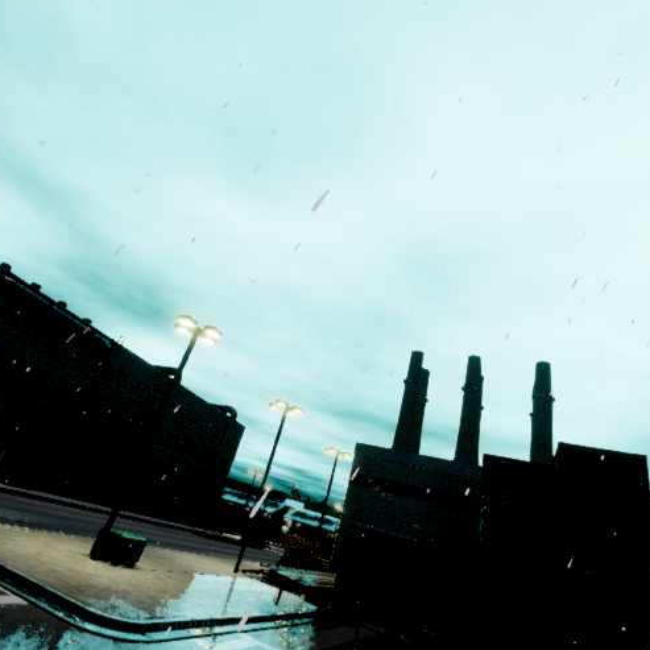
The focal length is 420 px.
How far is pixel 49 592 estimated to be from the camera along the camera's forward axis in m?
10.7

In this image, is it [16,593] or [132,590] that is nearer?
[16,593]

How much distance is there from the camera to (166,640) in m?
10.7

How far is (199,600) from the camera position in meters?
15.0

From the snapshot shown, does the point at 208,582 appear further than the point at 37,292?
No

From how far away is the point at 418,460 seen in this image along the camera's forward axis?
34879mm

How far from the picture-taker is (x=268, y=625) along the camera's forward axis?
1551 centimetres

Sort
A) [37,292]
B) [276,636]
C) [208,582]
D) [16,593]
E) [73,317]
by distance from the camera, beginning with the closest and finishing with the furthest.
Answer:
[16,593]
[276,636]
[208,582]
[37,292]
[73,317]

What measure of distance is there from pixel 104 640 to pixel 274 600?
39.3 ft

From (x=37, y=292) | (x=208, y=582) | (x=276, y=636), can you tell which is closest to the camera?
(x=276, y=636)

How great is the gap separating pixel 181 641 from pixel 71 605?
9.27 ft

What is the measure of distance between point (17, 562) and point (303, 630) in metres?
10.4

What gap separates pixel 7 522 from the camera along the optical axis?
65.2 feet

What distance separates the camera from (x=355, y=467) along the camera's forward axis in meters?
36.4

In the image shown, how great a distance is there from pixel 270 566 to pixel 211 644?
629cm

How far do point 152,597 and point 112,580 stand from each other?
1.63 metres

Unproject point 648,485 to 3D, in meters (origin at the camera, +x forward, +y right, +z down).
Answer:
(13.61, 10.14, 5.02)

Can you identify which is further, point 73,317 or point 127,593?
point 73,317

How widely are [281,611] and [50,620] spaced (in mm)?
10309

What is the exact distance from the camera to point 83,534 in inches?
925

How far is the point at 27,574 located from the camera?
1147cm

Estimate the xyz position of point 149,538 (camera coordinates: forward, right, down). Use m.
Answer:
(31.30, -12.78, 15.43)

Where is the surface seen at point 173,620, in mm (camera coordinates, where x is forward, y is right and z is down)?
(11479, -4016, 7759)
